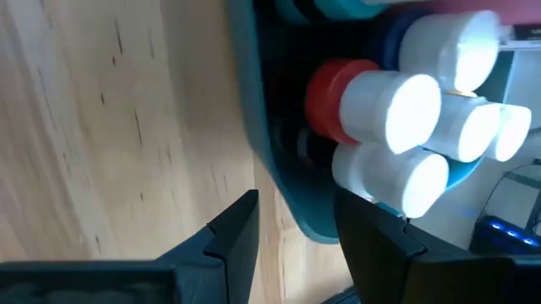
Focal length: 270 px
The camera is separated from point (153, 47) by 135 mm.
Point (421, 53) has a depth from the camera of 92 mm.
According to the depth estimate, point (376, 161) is 104 mm from the camera.
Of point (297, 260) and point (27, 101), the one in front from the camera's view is point (27, 101).
